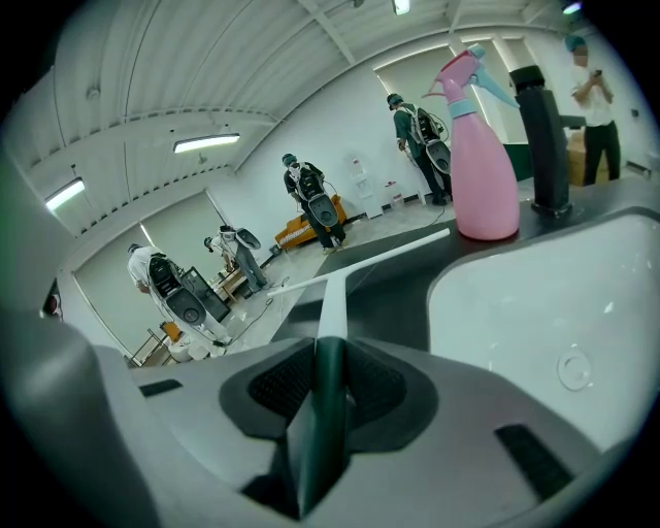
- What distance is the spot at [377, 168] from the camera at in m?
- about 2.4 m
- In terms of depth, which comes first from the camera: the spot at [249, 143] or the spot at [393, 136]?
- the spot at [393, 136]
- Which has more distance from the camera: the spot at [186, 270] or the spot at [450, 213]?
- the spot at [186, 270]
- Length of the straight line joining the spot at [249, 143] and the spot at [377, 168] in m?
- about 2.8 m
